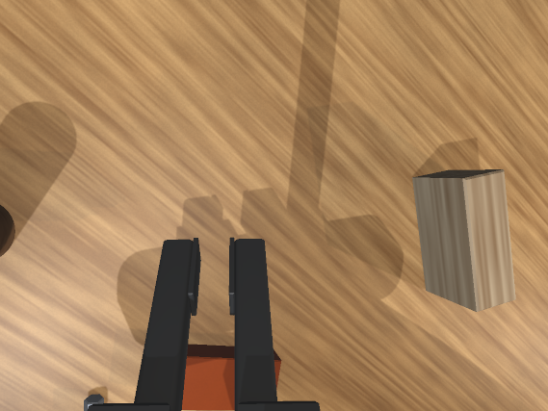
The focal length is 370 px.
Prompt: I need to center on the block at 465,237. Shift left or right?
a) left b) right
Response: b) right

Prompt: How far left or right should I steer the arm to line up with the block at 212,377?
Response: Left 3 millimetres.

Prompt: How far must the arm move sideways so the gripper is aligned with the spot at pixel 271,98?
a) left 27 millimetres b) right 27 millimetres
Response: b) right 27 millimetres

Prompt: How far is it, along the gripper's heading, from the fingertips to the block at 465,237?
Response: 18 millimetres.

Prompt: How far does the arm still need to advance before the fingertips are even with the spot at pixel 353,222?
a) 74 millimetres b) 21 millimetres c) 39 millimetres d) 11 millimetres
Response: c) 39 millimetres

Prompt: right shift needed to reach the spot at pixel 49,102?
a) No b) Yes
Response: a) No

